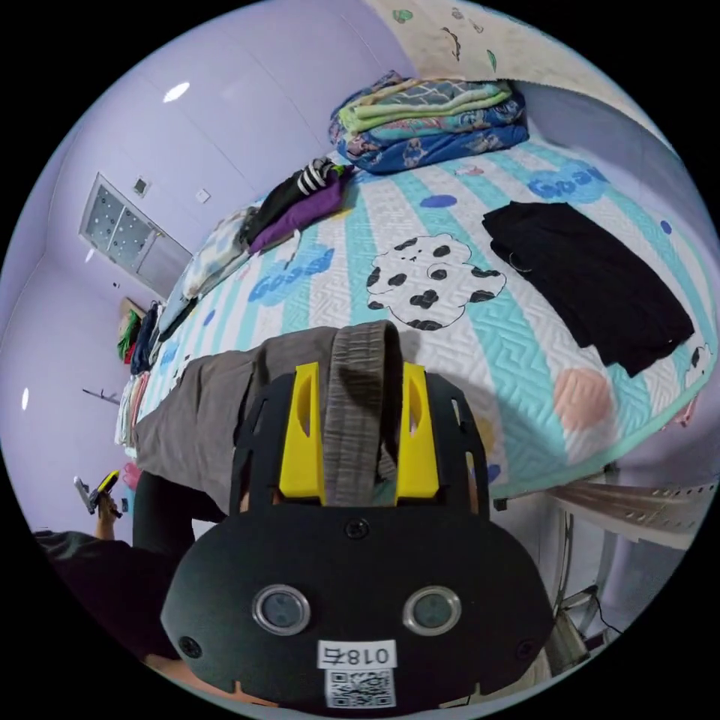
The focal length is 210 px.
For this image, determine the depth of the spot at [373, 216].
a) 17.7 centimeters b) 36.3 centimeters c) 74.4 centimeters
b) 36.3 centimeters
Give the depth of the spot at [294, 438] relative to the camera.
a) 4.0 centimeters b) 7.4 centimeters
b) 7.4 centimeters
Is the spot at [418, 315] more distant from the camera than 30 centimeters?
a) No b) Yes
a) No
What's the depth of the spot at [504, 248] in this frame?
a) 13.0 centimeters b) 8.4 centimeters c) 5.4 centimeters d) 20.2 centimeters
d) 20.2 centimeters
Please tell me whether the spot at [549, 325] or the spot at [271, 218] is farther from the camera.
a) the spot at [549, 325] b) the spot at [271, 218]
b) the spot at [271, 218]
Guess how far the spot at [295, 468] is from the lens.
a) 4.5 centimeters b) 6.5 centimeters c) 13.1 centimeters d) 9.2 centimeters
b) 6.5 centimeters
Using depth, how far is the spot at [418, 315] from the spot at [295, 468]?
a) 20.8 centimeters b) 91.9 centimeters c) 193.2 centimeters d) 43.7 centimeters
a) 20.8 centimeters
